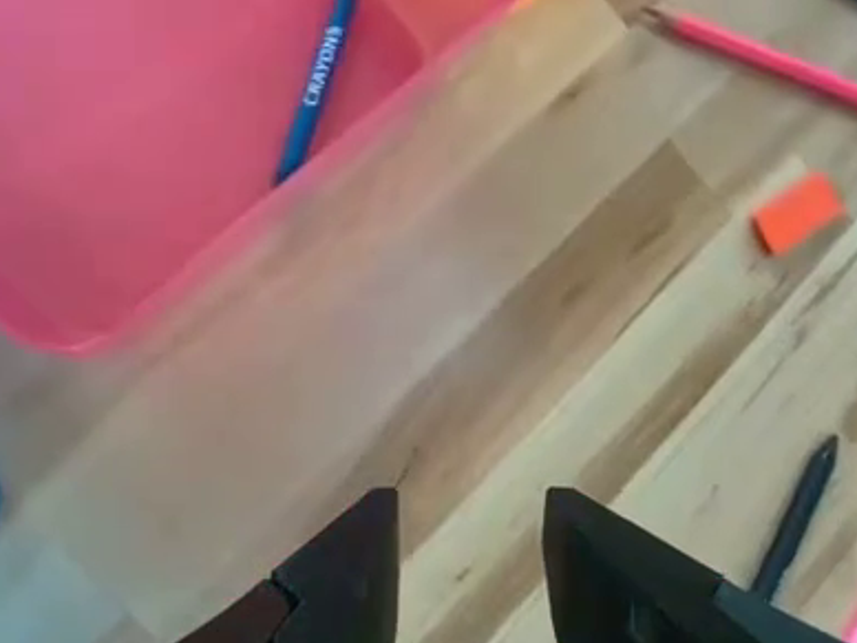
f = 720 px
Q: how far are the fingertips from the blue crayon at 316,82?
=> Approximately 198 mm.
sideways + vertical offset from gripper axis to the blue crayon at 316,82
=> 46 mm to the left / 75 mm up.
